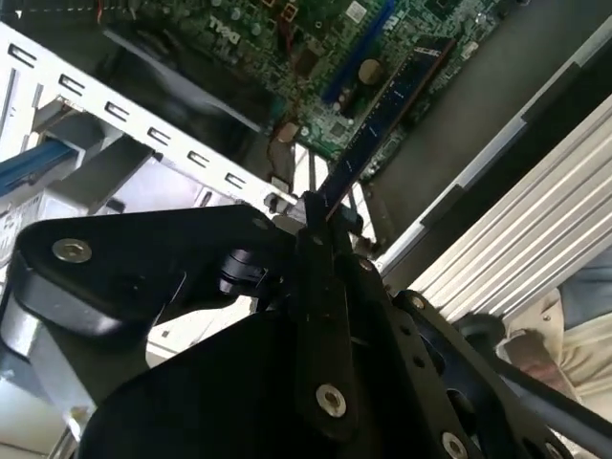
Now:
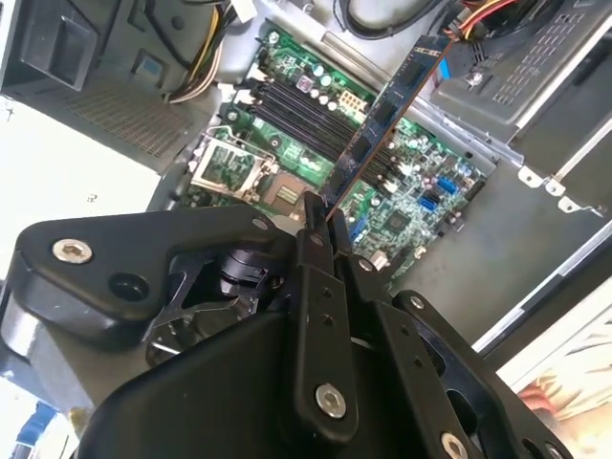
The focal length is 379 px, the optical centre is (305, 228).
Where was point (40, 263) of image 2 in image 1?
on the gripper
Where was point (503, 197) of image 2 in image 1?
out of view
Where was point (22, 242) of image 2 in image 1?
on the gripper
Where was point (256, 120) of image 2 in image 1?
out of view
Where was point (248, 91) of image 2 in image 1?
out of view
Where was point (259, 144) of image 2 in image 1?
out of view
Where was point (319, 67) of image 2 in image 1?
out of view
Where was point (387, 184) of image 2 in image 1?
out of view
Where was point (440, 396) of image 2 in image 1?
on the gripper
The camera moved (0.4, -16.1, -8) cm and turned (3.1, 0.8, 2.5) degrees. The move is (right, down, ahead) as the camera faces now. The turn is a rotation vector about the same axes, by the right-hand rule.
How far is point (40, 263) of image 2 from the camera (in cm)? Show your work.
Same point in image 1: it moves with the camera, so can't triangulate
Estimated depth ≈ 6.5 cm
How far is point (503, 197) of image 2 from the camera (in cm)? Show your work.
Same point in image 1: out of view, so can't triangulate
Estimated depth ≈ 34.0 cm
